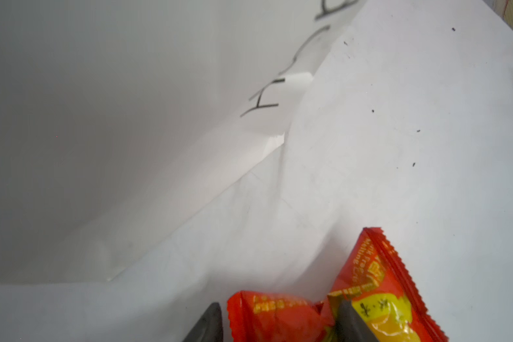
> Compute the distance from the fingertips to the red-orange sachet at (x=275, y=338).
14 mm
